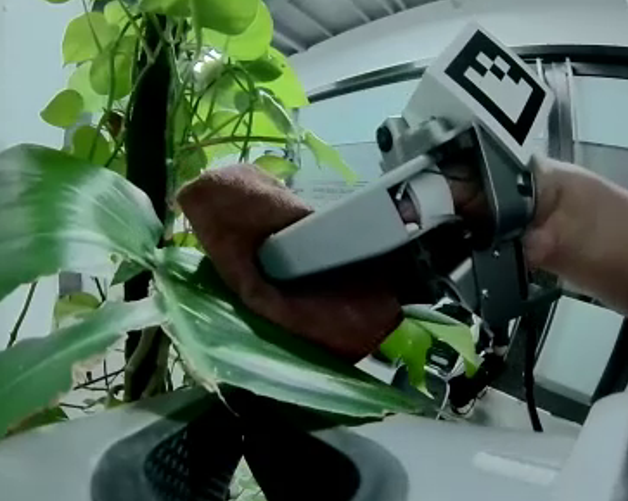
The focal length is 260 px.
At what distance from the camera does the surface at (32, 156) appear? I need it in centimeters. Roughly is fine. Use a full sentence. In camera coordinates, the surface at (32, 156) has a depth of 8 centimeters.
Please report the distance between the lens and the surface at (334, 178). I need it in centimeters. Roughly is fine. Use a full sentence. The surface at (334, 178) lies at roughly 301 centimeters from the camera.
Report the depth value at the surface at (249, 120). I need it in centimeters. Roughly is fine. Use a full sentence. Seen from the camera, the surface at (249, 120) lies at a depth of 38 centimeters.
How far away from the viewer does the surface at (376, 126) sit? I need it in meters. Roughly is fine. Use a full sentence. The surface at (376, 126) sits 2.70 meters from the camera.
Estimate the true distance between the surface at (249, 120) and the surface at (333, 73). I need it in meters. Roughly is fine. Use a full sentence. The distance from the surface at (249, 120) to the surface at (333, 73) is 3.24 meters.
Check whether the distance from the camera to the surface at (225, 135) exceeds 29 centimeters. Yes
